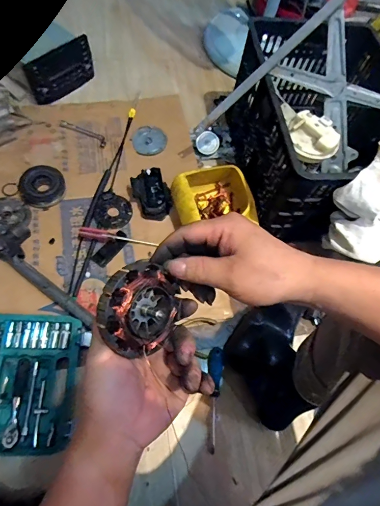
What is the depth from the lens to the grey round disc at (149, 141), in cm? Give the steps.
Edges: (131, 140), (167, 140)
Physical size across the line of sight: about 10.1 cm
Size in the image = 167 - 131 = 36 px
Focal length: about 350 px
Distance = focal length * physical size / size in the image = 350 * 10.1 / 36 = 98.2 cm
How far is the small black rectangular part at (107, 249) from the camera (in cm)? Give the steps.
Edges: (125, 234), (96, 264)
Physical size across the line of sight: about 9.9 cm
Size in the image = sqrt((125 - 96)^2 + (264 - 234)^2) = 42 px
Distance = focal length * physical size / size in the image = 350 * 9.9 / 42 = 82.5 cm
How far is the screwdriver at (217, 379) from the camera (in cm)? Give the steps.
Edges: (214, 347), (214, 453)
Physical size across the line of sight: about 22.0 cm
Size in the image = 453 - 347 = 106 px
Distance = focal length * physical size / size in the image = 350 * 22.0 / 106 = 72.6 cm
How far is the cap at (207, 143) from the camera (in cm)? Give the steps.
Edges: (207, 130), (207, 156)
Physical size across the line of sight: about 7.3 cm
Size in the image = 156 - 130 = 26 px
Distance = focal length * physical size / size in the image = 350 * 7.3 / 26 = 98.3 cm
